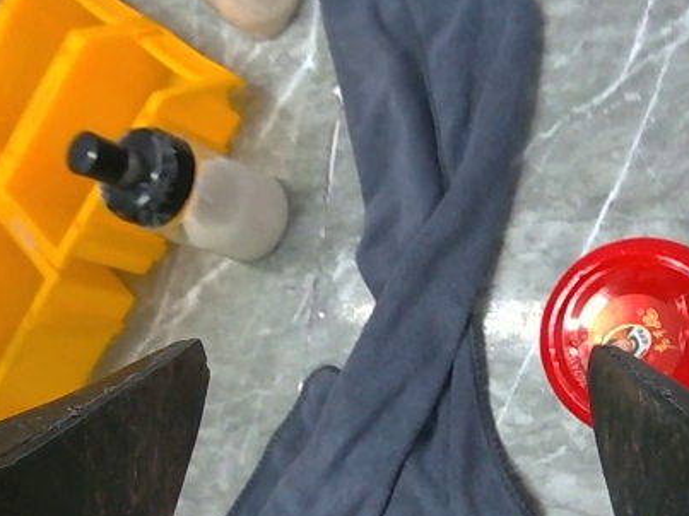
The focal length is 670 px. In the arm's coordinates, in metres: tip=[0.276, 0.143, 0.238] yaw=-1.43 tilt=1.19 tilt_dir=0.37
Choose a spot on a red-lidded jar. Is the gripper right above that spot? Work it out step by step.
Red-lidded jar: at (647, 323)
Where the gripper would land: (630, 410)
Gap right in the image ≈ 0.037 m
Gap up in the image ≈ 0.019 m
Image right, in the arm's axes = (cos(yaw), sin(yaw)) = (cos(-1.43), sin(-1.43)) = (0.140, -0.990)
Image up, in the arm's axes = (-sin(yaw), cos(yaw)) = (0.990, 0.140)
Move = gap right × image right + gap up × image up = 0.037 × (0.140, -0.990) + 0.019 × (0.990, 0.140) = (0.024, -0.034) m
Goal = tip + move = (0.276, 0.143) + (0.024, -0.034) = (0.300, 0.109) m
Distance to move = √(0.024² + (-0.034)²) = 0.042 m
Lined up (within 0.02 m)? 0.042 ≥ 0.02, so no
